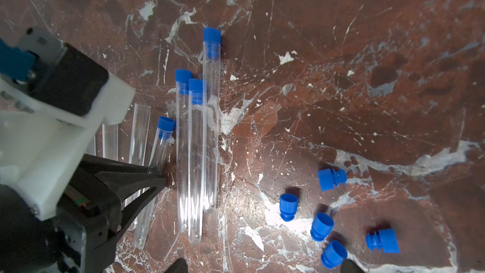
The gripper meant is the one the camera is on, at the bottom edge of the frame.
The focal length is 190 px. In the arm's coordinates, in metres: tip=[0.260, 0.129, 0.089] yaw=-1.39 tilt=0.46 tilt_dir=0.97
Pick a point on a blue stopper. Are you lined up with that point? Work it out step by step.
Blue stopper: pixel (288, 199)
Spot straight below the gripper: (291, 211)
Error right in the image: about -0.002 m
Error up in the image: about 0.009 m
Image right, in the arm's axes = (cos(yaw), sin(yaw)) = (cos(-1.39), sin(-1.39)) = (0.180, -0.984)
Image up, in the arm's axes = (-sin(yaw), cos(yaw)) = (0.984, 0.180)
Move = error right * image right + error up * image up = -0.002 * (0.180, -0.984) + 0.009 * (0.984, 0.180) = (0.008, 0.004) m
New position = tip + move = (0.260, 0.129) + (0.008, 0.004) = (0.268, 0.133) m
Distance to move = sqrt(0.008^2 + 0.004^2) = 0.009 m
Lined up (within 0.02 m)? 0.009 < 0.02, so yes
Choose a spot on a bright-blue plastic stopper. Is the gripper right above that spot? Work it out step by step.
Bright-blue plastic stopper: pixel (383, 240)
Spot straight below the gripper: (291, 211)
Error right in the image: about 0.070 m
Error up in the image: about -0.011 m
Image right, in the arm's axes = (cos(yaw), sin(yaw)) = (cos(-1.39), sin(-1.39)) = (0.180, -0.984)
Image up, in the arm's axes = (-sin(yaw), cos(yaw)) = (0.984, 0.180)
Move = error right * image right + error up * image up = 0.070 * (0.180, -0.984) + (-0.011) * (0.984, 0.180) = (0.002, -0.071) m
New position = tip + move = (0.260, 0.129) + (0.002, -0.071) = (0.262, 0.058) m
Distance to move = sqrt(0.002^2 + (-0.071)^2) = 0.071 m
Lined up (within 0.02 m)? 0.071 >= 0.02, so no
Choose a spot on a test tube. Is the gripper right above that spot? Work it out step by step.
Test tube: pixel (183, 75)
Spot straight below the gripper: (291, 211)
Error right in the image: about -0.103 m
Error up in the image: about 0.110 m
Image right, in the arm's axes = (cos(yaw), sin(yaw)) = (cos(-1.39), sin(-1.39)) = (0.180, -0.984)
Image up, in the arm's axes = (-sin(yaw), cos(yaw)) = (0.984, 0.180)
Move = error right * image right + error up * image up = -0.103 * (0.180, -0.984) + 0.110 * (0.984, 0.180) = (0.090, 0.121) m
New position = tip + move = (0.260, 0.129) + (0.090, 0.121) = (0.350, 0.250) m
Distance to move = sqrt(0.090^2 + 0.121^2) = 0.151 m
Lined up (within 0.02 m)? 0.151 >= 0.02, so no
